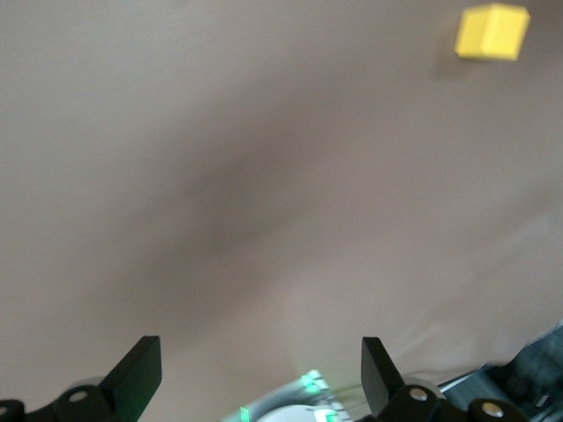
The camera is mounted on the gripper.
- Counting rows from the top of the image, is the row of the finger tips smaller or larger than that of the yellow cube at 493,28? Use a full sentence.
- The row number is larger for the finger tips.
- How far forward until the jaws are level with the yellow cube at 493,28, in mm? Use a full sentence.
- Along the gripper's pointing direction, the yellow cube at 493,28 lies ahead of the fingertips by 244 millimetres.
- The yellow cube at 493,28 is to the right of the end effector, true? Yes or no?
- Yes
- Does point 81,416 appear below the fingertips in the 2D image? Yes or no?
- Yes.
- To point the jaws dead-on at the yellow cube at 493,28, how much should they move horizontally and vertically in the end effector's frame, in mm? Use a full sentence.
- To center the yellow cube at 493,28 on the tool axis, the gripper moves 248 millimetres right and 254 millimetres up.
